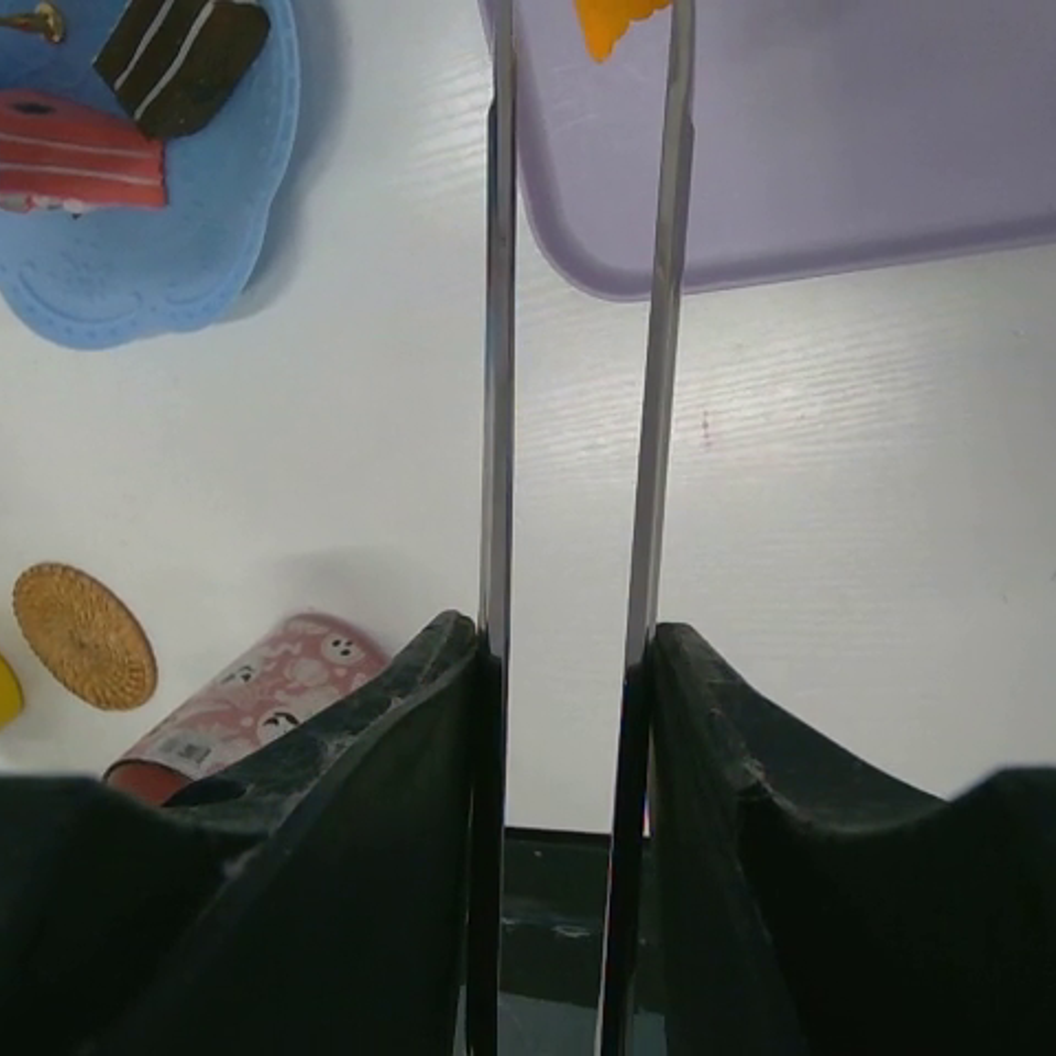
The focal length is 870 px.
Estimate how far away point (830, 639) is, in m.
0.350
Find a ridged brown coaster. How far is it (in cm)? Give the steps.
Position in the image: (84, 636)
Endpoints: (22, 574), (146, 698)
Span in the image = √((146 - 22)² + (698 - 574)²) = 175 px
Physical span ≈ 10.7 cm
Depth = focal length · physical span / span in the image = 870 · 10.7 / 175 = 53.2 cm
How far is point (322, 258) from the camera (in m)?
0.353
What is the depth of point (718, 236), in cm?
29.1
